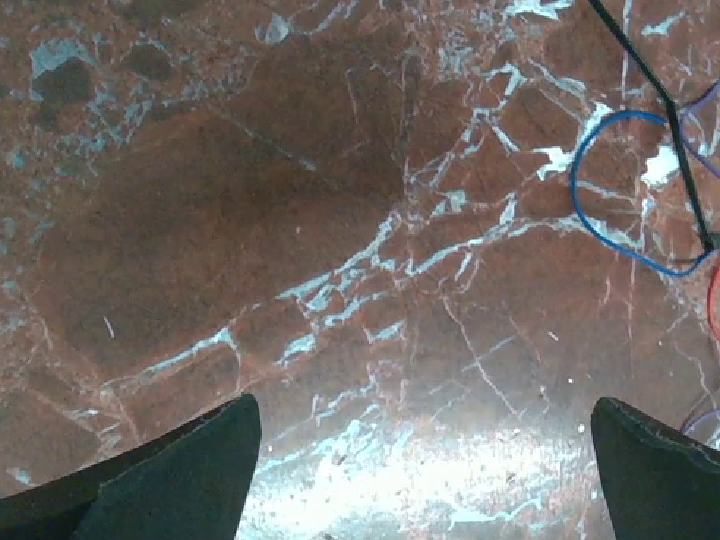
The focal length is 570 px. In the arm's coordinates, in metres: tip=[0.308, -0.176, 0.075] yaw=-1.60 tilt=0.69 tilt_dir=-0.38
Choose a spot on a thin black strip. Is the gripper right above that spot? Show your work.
Thin black strip: at (603, 12)
Spot straight below the gripper: (354, 334)
Error right in the image ~ 0.103 m
Error up in the image ~ 0.125 m
Image right, in the arm's axes = (cos(yaw), sin(yaw)) = (cos(-1.60), sin(-1.60)) = (-0.029, -1.000)
Image up, in the arm's axes = (-sin(yaw), cos(yaw)) = (1.000, -0.029)
Move = error right * image right + error up * image up = 0.103 * (-0.029, -1.000) + 0.125 * (1.000, -0.029) = (0.122, -0.107) m
Target = tip + move = (0.308, -0.176) + (0.122, -0.107) = (0.430, -0.283) m
Length of the move = sqrt(0.122**2 + (-0.107)**2) = 0.162 m
Lined up (within 0.02 m)? 0.162 >= 0.02, so no
